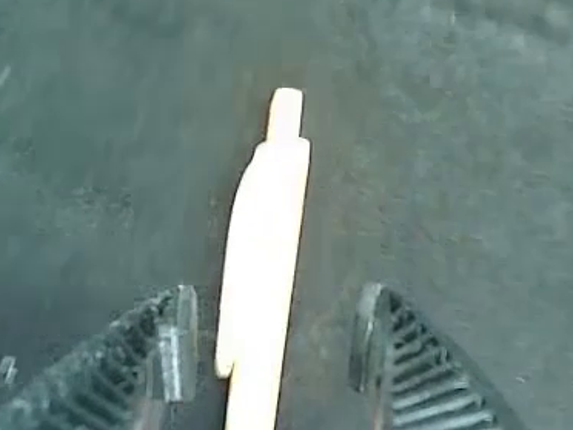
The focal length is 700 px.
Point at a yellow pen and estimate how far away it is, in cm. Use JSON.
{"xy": [256, 227], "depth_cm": 15.7}
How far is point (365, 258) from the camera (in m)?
0.173
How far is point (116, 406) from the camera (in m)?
0.101
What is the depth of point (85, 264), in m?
0.168
